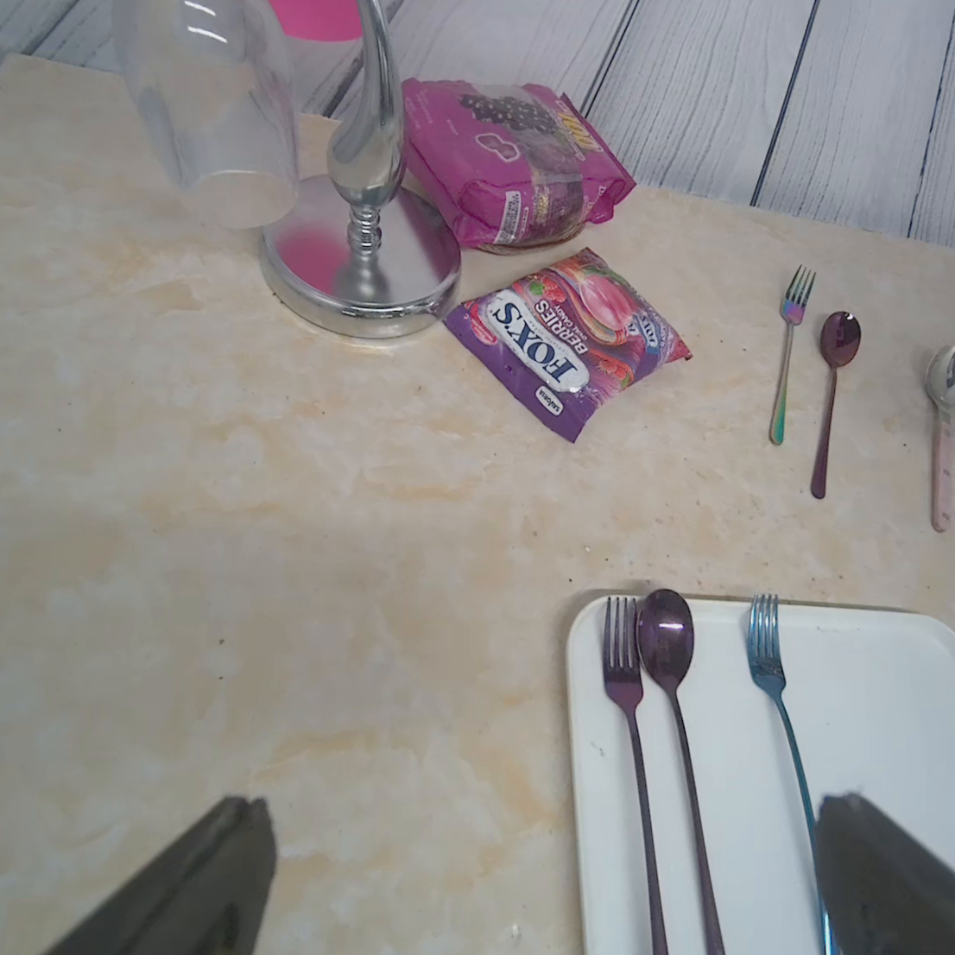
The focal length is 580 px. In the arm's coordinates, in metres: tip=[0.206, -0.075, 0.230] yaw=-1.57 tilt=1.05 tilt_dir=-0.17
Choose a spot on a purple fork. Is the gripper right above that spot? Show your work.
Purple fork: at (622, 680)
Spot straight below the gripper: (392, 837)
Error right in the picture ≈ 0.121 m
Error up in the picture ≈ 0.072 m
Picture right, in the arm's axes = (cos(yaw), sin(yaw)) = (cos(-1.57), sin(-1.57)) = (0.001, -1.000)
Picture up, in the arm's axes = (-sin(yaw), cos(yaw)) = (1.000, 0.001)
Move = error right * picture right + error up * picture up = 0.121 * (0.001, -1.000) + 0.072 * (1.000, 0.001) = (0.072, -0.121) m
Target = tip + move = (0.206, -0.075) + (0.072, -0.121) = (0.278, -0.196) m
Distance to move = sqrt(0.072^2 + (-0.121)^2) = 0.141 m
Lined up (within 0.02 m)? 0.141 >= 0.02, so no
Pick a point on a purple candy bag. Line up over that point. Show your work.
Purple candy bag: at (519, 173)
Spot straight below the gripper: (392, 837)
Error right in the picture ≈ 0.042 m
Error up in the picture ≈ 0.387 m
Picture right, in the arm's axes = (cos(yaw), sin(yaw)) = (cos(-1.57), sin(-1.57)) = (0.001, -1.000)
Picture up, in the arm's axes = (-sin(yaw), cos(yaw)) = (1.000, 0.001)
Move = error right * picture right + error up * picture up = 0.042 * (0.001, -1.000) + 0.387 * (1.000, 0.001) = (0.387, -0.042) m
Target = tip + move = (0.206, -0.075) + (0.387, -0.042) = (0.593, -0.117) m
Distance to move = sqrt(0.387^2 + (-0.042)^2) = 0.389 m
Already lined up (within 0.02 m)? 0.389 >= 0.02, so no
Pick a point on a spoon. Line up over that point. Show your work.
Spoon: at (663, 616)
Spot straight below the gripper: (392, 837)
Error right in the picture ≈ 0.143 m
Error up in the picture ≈ 0.105 m
Picture right, in the arm's axes = (cos(yaw), sin(yaw)) = (cos(-1.57), sin(-1.57)) = (0.001, -1.000)
Picture up, in the arm's axes = (-sin(yaw), cos(yaw)) = (1.000, 0.001)
Move = error right * picture right + error up * picture up = 0.143 * (0.001, -1.000) + 0.105 * (1.000, 0.001) = (0.105, -0.143) m
Target = tip + move = (0.206, -0.075) + (0.105, -0.143) = (0.311, -0.218) m
Distance to move = sqrt(0.105^2 + (-0.143)^2) = 0.177 m
Already lined up (within 0.02 m)? 0.177 >= 0.02, so no
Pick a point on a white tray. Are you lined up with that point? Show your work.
White tray: at (888, 698)
Spot straight below the gripper: (392, 837)
Error right in the picture ≈ 0.312 m
Error up in the picture ≈ 0.074 m
Picture right, in the arm's axes = (cos(yaw), sin(yaw)) = (cos(-1.57), sin(-1.57)) = (0.001, -1.000)
Picture up, in the arm's axes = (-sin(yaw), cos(yaw)) = (1.000, 0.001)
Move = error right * picture right + error up * picture up = 0.312 * (0.001, -1.000) + 0.074 * (1.000, 0.001) = (0.074, -0.312) m
Target = tip + move = (0.206, -0.075) + (0.074, -0.312) = (0.280, -0.387) m
Distance to move = sqrt(0.074^2 + (-0.312)^2) = 0.321 m
Lined up (within 0.02 m)? 0.321 >= 0.02, so no
